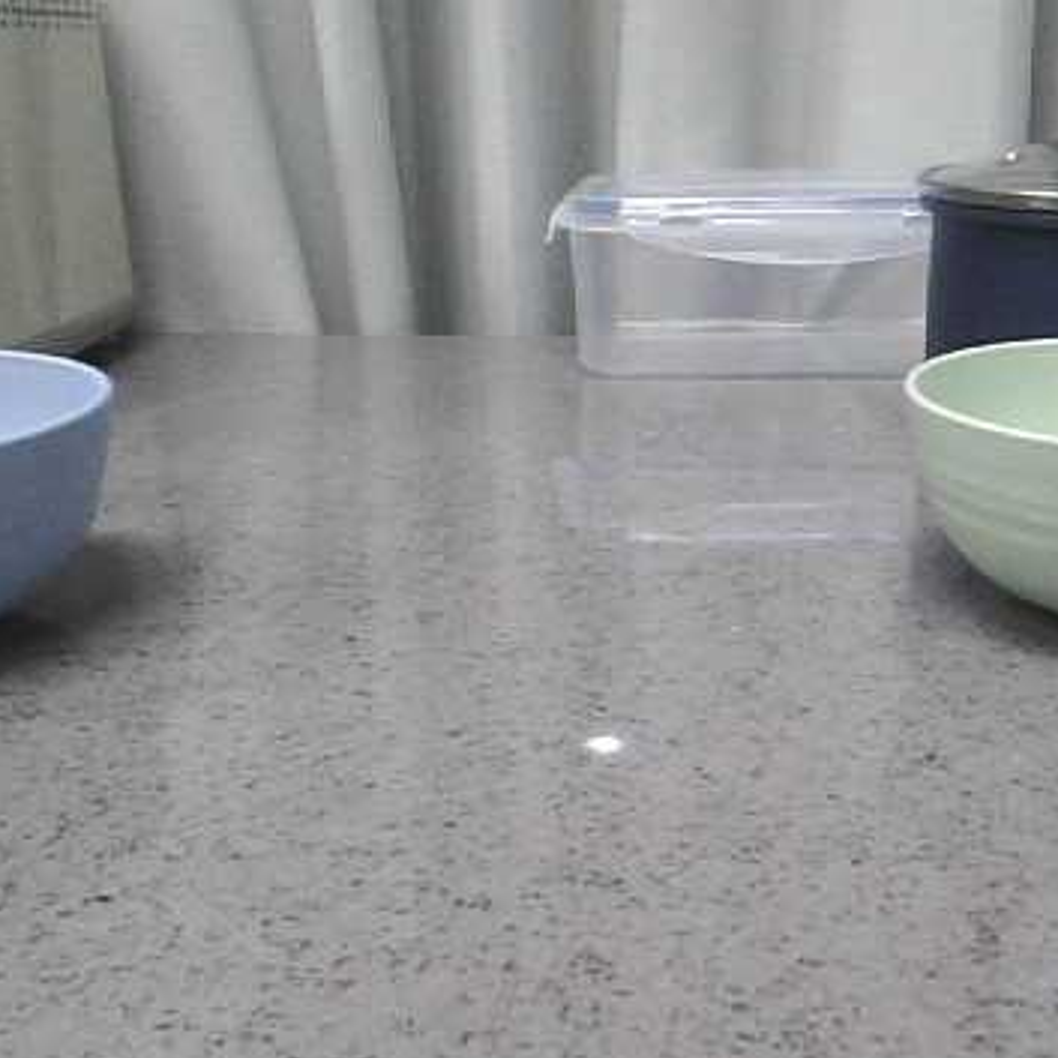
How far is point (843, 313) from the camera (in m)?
0.778
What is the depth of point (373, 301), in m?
0.754
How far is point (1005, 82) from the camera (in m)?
0.710
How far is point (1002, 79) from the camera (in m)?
0.709
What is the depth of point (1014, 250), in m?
0.491
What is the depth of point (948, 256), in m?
0.521
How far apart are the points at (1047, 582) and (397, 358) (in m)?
0.507
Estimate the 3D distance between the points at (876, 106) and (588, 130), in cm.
16.8
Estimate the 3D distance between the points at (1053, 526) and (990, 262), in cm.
20.6
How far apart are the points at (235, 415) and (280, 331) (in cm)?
5.0
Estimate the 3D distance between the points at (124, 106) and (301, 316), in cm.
12.1
